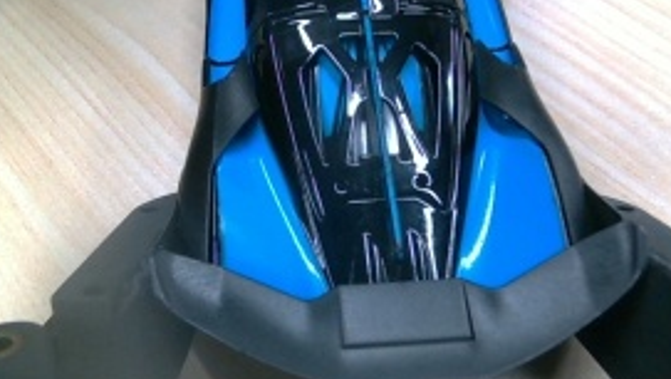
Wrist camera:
Input: Let me know the depth of pixel (654, 234). Roughly is fine. Reply in plain English.
Output: The depth is 8 cm.
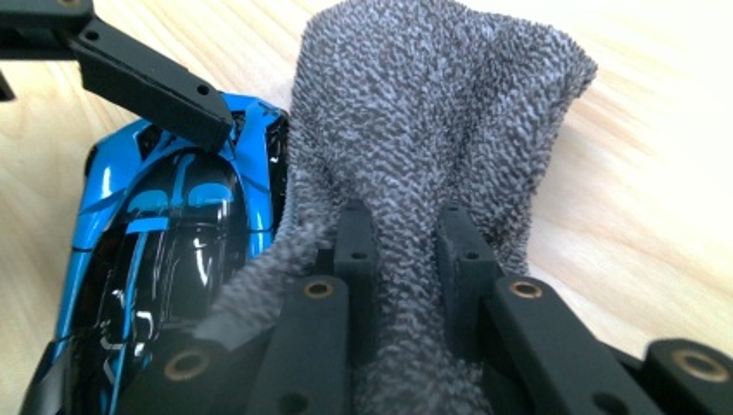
Input: Let me know the depth of pixel (344, 25). Roughly is fine. Reply in plain English.
Output: The depth is 10 cm.
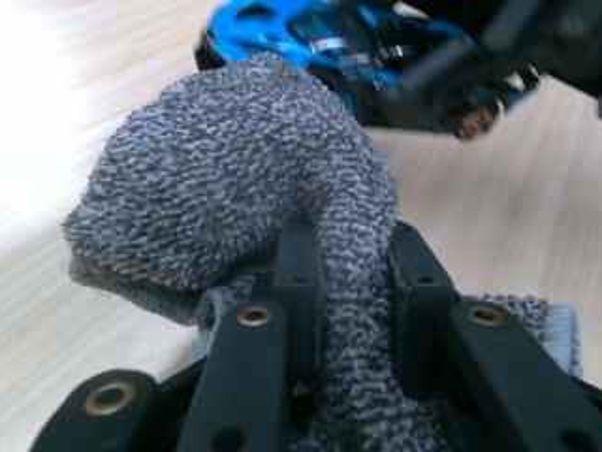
Input: Let me know the depth of pixel (529, 119). Roughly is fine. Reply in plain English.
Output: The depth is 35 cm.
